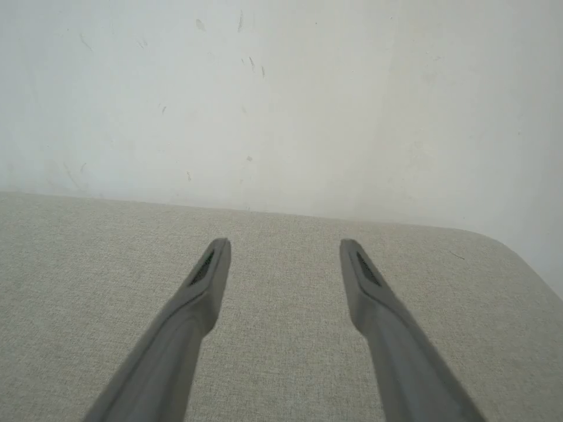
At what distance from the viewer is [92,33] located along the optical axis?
458 millimetres

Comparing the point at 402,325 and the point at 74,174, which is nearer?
the point at 402,325

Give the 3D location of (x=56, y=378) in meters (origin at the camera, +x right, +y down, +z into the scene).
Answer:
(-0.169, 0.126, 0.212)

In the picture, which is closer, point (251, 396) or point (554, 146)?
point (251, 396)

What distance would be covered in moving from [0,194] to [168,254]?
0.385 m

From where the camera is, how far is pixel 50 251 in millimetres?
333

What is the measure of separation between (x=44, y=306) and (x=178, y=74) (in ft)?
1.265

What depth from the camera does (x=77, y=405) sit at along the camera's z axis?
0.649 ft

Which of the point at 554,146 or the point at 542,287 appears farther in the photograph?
the point at 554,146

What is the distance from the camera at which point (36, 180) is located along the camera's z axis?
625 millimetres

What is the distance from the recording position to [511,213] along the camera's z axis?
0.543 m

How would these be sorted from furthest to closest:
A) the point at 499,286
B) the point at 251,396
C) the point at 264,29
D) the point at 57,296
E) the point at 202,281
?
the point at 264,29, the point at 499,286, the point at 57,296, the point at 251,396, the point at 202,281

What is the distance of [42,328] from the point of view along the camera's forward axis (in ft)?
0.806

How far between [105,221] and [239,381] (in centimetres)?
30.5

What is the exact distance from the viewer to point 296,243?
0.379 meters

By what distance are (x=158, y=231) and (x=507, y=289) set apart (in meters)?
0.445

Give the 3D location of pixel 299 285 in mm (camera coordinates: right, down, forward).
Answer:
(19, 80, 310)

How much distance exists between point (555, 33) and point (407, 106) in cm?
22.6

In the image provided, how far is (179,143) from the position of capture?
545mm

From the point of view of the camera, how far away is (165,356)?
2.63 inches

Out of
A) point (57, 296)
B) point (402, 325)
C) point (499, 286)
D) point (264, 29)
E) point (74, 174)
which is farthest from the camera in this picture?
point (74, 174)

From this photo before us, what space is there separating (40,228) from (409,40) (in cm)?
58.2

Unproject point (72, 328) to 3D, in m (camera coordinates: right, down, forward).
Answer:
(-0.181, 0.102, 0.247)
